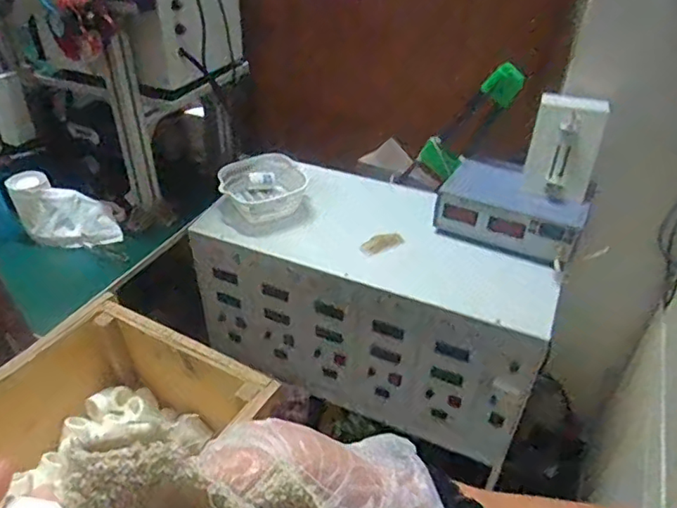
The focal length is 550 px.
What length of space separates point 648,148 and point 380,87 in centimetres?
55.7

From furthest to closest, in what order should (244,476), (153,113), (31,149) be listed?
(31,149) → (153,113) → (244,476)

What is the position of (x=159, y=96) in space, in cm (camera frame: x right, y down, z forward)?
(-34.3, -30.3, 103.2)

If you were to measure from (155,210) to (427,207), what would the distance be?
57.4cm

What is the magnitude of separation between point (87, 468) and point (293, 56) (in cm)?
121.1

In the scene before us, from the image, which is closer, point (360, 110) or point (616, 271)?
point (616, 271)

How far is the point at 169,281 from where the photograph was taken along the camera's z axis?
47.90 inches

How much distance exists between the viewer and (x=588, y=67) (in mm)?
1030

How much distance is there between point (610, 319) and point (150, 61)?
110.1 centimetres

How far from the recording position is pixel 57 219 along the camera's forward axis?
107.5cm

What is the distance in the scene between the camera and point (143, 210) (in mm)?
1166

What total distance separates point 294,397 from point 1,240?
72.9cm

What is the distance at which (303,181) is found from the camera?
1.21 m

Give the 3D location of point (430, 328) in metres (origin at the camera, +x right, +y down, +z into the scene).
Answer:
(0.167, 0.137, 1.022)

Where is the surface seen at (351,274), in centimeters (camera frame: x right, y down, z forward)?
(2.4, 3.9, 104.1)

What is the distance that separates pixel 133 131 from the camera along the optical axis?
106.1 cm

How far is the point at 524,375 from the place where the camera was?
0.99 m

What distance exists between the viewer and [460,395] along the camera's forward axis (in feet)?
3.59

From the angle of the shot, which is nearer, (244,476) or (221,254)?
(244,476)

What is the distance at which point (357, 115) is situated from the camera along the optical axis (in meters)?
1.32

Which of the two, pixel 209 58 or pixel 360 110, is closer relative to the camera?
pixel 209 58

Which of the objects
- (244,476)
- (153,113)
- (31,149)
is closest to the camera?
(244,476)

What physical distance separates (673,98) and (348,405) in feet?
2.88
